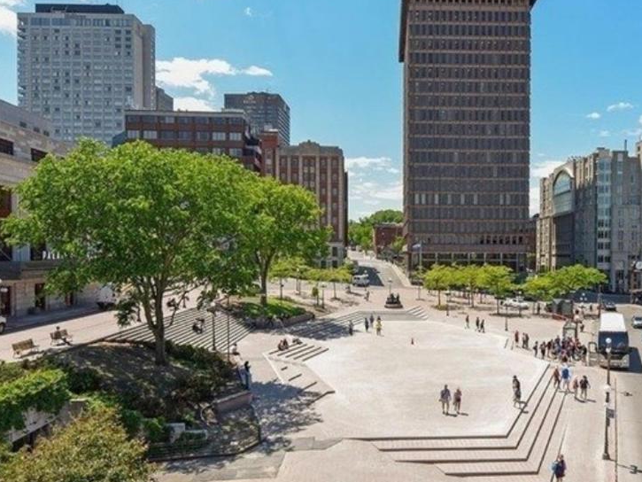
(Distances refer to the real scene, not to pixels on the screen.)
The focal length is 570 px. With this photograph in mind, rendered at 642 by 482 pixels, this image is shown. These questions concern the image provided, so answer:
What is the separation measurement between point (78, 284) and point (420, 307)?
2056 inches

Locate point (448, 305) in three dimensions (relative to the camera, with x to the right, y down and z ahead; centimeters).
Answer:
(1671, 847, 7703)

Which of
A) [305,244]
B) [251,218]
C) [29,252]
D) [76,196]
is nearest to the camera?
[76,196]

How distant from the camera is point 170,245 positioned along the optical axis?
30.6 metres

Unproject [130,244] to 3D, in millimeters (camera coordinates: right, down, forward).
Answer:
(-9419, 155, 27800)

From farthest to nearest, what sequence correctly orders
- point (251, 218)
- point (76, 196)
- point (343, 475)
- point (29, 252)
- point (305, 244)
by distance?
point (305, 244) → point (29, 252) → point (251, 218) → point (76, 196) → point (343, 475)

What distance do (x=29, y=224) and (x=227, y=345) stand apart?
1811 centimetres

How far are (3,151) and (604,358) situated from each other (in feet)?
165

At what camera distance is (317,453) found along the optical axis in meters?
24.2

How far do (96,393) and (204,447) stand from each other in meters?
5.36

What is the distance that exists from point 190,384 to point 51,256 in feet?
95.9

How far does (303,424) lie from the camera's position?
2745cm

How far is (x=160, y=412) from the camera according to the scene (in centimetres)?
2569

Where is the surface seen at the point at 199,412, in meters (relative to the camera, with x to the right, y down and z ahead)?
(-5.82, 8.18, 27.17)

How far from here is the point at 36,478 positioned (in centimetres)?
1162

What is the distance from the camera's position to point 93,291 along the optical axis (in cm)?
5291

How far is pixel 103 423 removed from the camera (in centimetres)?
1331

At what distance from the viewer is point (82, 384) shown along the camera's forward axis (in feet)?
82.7

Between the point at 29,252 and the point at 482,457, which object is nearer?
the point at 482,457

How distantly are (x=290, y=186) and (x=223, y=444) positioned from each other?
3857 cm

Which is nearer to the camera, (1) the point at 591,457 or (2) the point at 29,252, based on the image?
(1) the point at 591,457

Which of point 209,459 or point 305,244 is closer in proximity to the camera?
point 209,459

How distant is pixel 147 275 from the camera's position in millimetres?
28512
